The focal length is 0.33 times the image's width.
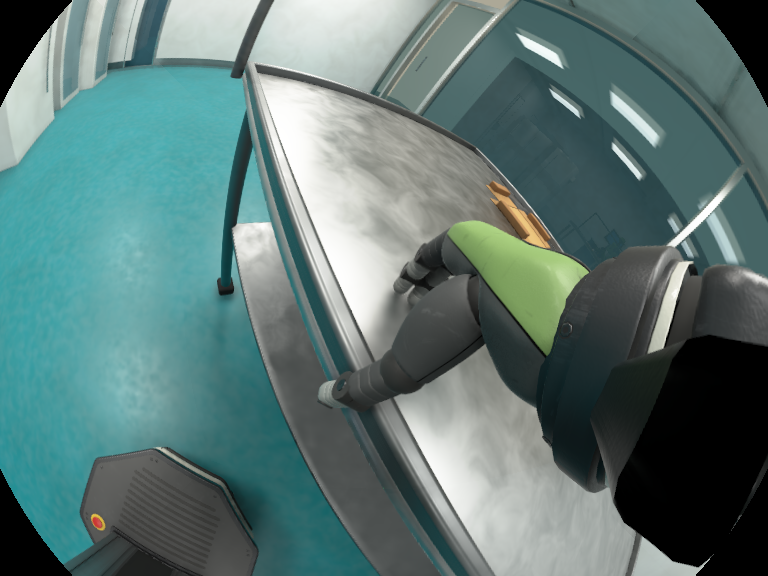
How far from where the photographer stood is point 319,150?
0.952ft

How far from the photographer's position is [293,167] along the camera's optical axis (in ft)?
0.797

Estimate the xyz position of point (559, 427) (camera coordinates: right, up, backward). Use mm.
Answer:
(36, -28, -38)

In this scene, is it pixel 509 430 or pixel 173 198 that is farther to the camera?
pixel 173 198

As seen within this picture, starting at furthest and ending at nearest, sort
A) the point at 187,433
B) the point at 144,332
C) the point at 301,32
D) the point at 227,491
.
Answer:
the point at 301,32, the point at 144,332, the point at 187,433, the point at 227,491

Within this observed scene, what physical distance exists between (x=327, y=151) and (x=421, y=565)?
0.950 m

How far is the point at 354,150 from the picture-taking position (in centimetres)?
34.0

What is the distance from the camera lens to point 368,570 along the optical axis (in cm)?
56.3

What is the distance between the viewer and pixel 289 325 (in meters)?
0.633

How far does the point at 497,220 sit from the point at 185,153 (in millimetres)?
1878

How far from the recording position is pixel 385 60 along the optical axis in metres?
3.346

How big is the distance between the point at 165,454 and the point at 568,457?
31.78 inches

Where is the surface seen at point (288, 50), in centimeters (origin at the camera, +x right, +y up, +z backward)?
(-147.2, 366.1, -252.7)

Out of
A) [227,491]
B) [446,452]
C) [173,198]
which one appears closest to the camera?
[446,452]

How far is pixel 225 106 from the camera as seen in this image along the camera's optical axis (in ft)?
5.546

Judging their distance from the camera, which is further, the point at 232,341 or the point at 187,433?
the point at 232,341

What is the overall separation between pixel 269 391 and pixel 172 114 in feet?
7.743

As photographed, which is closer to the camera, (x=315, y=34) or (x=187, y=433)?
(x=187, y=433)

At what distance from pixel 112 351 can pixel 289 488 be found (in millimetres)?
838

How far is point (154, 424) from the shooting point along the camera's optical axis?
53.1 centimetres

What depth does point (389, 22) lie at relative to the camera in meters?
2.616

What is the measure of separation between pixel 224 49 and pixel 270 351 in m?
4.160

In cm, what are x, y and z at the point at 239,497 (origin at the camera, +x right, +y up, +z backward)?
(-49.1, -71.2, -56.1)
